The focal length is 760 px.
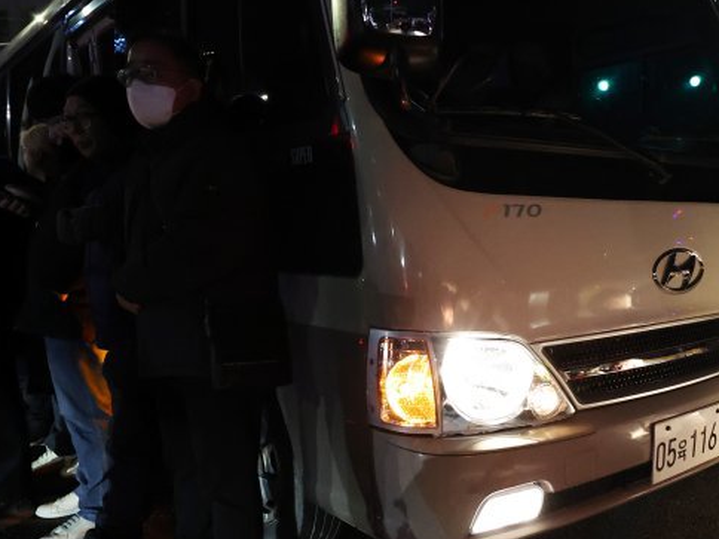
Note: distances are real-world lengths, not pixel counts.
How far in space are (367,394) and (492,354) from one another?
0.40 m

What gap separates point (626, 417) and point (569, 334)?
0.37m

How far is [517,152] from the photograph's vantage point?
237 cm

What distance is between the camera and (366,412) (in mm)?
2377

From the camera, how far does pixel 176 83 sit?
2.79 meters

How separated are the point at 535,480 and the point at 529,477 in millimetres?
27

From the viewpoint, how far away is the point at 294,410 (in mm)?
2879

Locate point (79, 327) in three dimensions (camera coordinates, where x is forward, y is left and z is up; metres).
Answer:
(3.79, 1.19, -0.28)

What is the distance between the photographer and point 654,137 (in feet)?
9.47

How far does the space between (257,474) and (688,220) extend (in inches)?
74.1

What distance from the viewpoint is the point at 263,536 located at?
327 cm

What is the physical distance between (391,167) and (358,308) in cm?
44

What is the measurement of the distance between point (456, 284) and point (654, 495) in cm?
223

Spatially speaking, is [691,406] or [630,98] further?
[630,98]

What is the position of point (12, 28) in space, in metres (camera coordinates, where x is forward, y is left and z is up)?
(46.44, 17.10, 12.18)

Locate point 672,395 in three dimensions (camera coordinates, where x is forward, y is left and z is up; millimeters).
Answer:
(2565, -1133, -458)

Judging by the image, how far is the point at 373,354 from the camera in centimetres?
233

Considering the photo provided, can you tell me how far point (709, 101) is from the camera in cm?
326

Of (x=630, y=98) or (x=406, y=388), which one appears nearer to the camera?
(x=406, y=388)

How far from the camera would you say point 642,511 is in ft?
11.4
